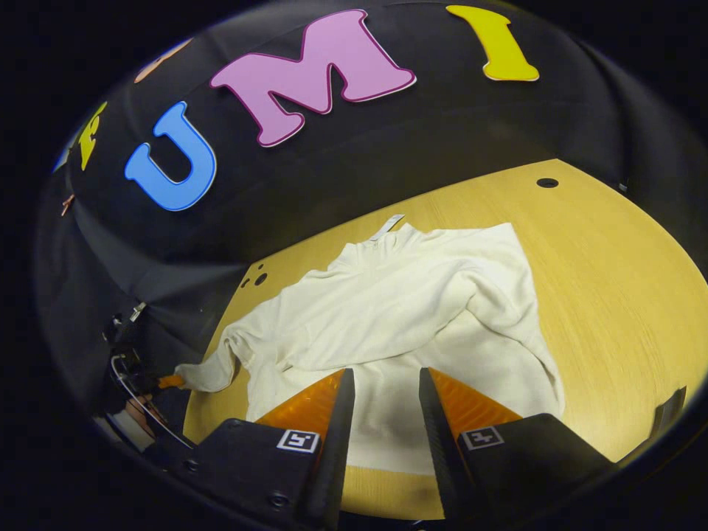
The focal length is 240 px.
(1) Can you tell me whether pixel <315, 268> or pixel <299, 152> is closer to the camera?
Solution: pixel <299, 152>
(2) Looking at this photo, what's the depth of pixel <322, 189>?
Solution: The depth is 576 mm.
(3) Can you tell me which is farther away, pixel <223, 178> or pixel <470, 361>?
Solution: The more distant is pixel <223, 178>.
(4) In terms of depth, which comes first from the camera: pixel <427, 217> or pixel <498, 324>?
Solution: Pixel <498, 324>.
